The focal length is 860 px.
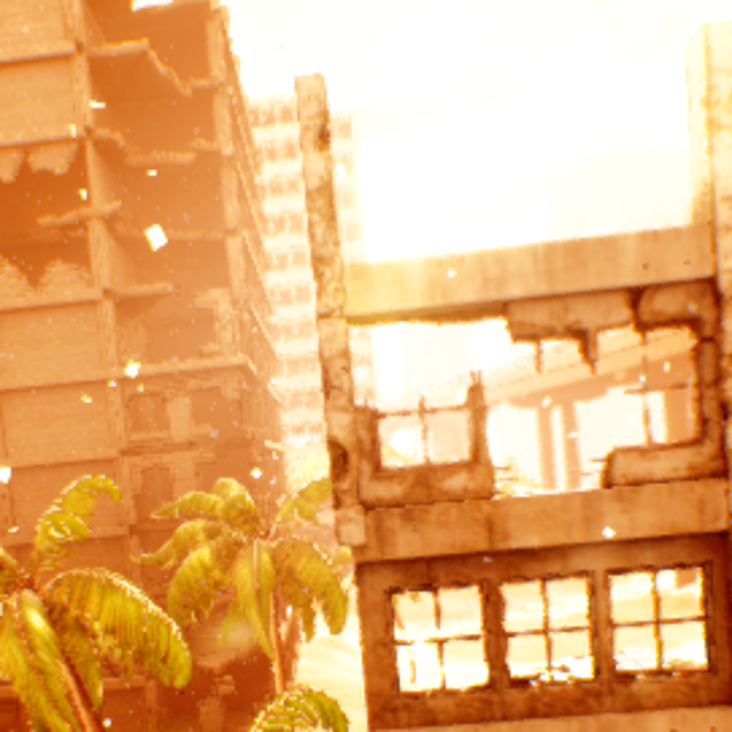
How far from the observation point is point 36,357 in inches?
1346

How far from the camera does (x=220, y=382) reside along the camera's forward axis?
34.2 meters

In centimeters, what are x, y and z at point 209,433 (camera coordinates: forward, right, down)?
(3396, -631, 283)

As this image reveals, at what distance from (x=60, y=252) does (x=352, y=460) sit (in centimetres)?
3141

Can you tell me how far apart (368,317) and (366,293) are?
1.04 ft

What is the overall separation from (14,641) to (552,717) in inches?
441

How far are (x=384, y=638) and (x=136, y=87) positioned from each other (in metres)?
32.5

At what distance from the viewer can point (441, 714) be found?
11.1 metres

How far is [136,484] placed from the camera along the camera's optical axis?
33700 millimetres

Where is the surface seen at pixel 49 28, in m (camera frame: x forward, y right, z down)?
(35.69, -12.48, -12.70)

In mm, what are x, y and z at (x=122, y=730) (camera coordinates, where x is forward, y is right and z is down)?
(32505, -9984, 14934)

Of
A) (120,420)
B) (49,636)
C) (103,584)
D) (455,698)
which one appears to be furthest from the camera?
(120,420)

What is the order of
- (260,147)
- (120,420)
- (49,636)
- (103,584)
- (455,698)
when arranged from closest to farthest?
1. (455,698)
2. (49,636)
3. (103,584)
4. (120,420)
5. (260,147)

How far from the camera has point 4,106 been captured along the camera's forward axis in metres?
35.3

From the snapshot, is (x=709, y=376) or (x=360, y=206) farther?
(x=360, y=206)

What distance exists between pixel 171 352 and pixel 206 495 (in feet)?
59.8

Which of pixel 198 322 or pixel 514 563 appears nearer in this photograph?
pixel 514 563

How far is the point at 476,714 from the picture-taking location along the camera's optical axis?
1117 centimetres

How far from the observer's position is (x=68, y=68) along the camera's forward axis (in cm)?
3552

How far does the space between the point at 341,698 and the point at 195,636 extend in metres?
7.79

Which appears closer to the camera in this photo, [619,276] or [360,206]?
[619,276]

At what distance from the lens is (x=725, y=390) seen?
1161 centimetres

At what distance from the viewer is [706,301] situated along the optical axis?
39.0 feet
